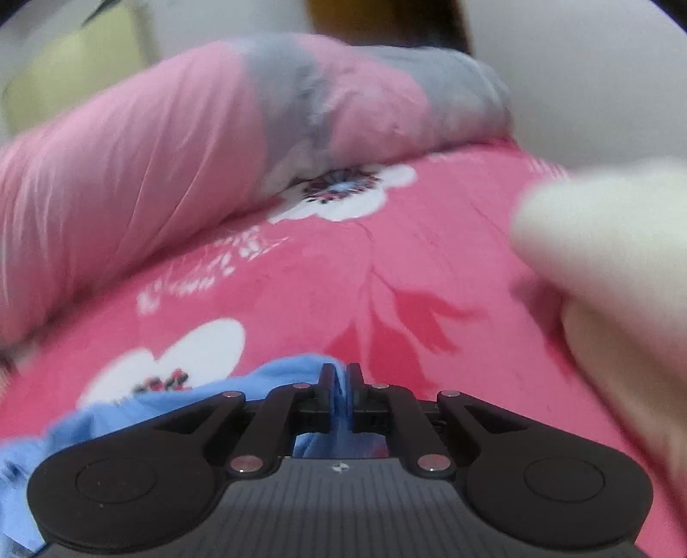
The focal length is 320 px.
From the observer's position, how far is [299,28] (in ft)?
4.856

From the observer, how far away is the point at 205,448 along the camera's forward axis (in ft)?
0.202

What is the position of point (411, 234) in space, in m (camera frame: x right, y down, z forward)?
(0.068, -0.062, 0.310)

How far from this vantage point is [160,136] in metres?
0.303

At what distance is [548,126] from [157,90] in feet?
4.293

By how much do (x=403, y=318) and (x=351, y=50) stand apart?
18.83 inches

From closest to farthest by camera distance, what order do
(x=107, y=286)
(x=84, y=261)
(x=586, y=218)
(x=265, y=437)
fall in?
(x=265, y=437)
(x=586, y=218)
(x=84, y=261)
(x=107, y=286)

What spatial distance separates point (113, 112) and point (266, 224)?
0.853 feet

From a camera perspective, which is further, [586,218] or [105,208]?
[105,208]

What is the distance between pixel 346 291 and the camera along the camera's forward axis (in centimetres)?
26.6

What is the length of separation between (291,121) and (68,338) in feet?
1.424

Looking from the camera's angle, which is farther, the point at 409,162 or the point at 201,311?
the point at 409,162

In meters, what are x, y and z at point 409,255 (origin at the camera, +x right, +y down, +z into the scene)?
(0.060, -0.037, 0.283)

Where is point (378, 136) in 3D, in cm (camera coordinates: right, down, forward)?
(5.5, -24.3, 44.4)

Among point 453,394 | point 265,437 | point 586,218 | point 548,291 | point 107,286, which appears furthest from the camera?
point 107,286

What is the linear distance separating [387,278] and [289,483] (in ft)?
0.734

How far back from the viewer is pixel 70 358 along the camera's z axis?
291mm

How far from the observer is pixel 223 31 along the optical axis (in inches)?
55.46

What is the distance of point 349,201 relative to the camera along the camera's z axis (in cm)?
40.4

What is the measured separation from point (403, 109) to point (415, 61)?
12.6 centimetres

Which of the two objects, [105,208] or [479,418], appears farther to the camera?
[105,208]

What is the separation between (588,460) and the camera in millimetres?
48

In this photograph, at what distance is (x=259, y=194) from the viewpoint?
43.0 cm
